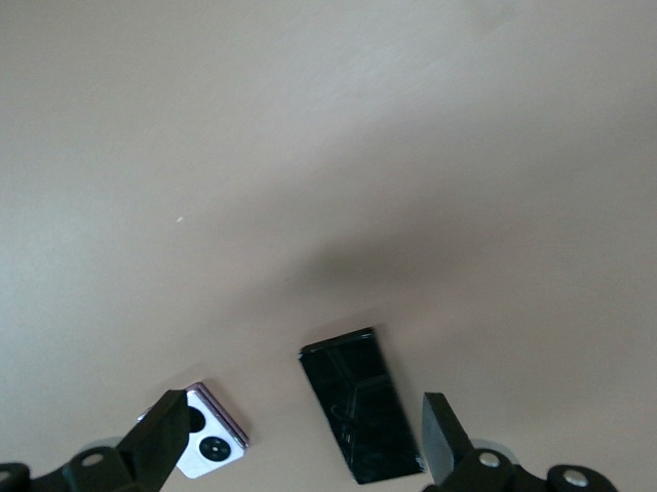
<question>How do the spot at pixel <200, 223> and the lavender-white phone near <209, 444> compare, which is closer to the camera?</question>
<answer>The spot at pixel <200, 223></answer>
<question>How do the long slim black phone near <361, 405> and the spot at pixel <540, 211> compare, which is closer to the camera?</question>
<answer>The spot at pixel <540, 211></answer>
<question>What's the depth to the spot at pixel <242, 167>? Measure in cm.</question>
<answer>About 30.5 cm</answer>
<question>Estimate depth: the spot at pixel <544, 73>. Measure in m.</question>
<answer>About 0.268 m</answer>
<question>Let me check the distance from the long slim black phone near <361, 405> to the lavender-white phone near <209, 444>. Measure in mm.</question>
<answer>About 154 mm</answer>
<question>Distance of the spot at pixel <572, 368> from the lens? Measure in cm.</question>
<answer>About 33.8 cm</answer>
